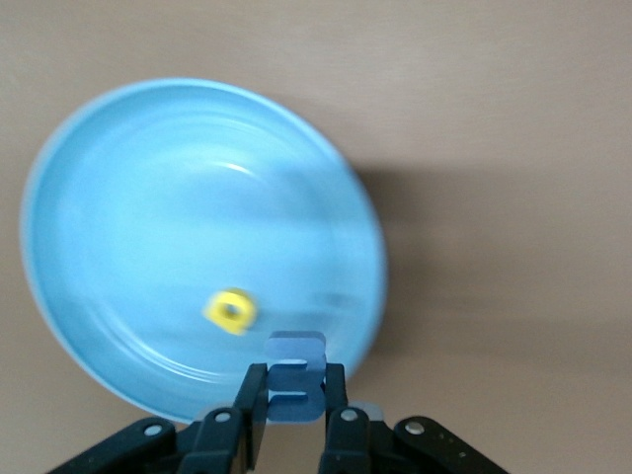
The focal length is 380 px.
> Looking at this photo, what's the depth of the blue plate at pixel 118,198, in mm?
Close to 216 millimetres.
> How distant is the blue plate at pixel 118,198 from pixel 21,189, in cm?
My estimate is 6.7 centimetres.
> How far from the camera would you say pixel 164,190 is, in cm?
Maybe 21.4 centimetres.
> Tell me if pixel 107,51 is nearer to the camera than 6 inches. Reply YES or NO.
NO
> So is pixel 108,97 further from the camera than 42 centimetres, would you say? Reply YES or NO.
NO
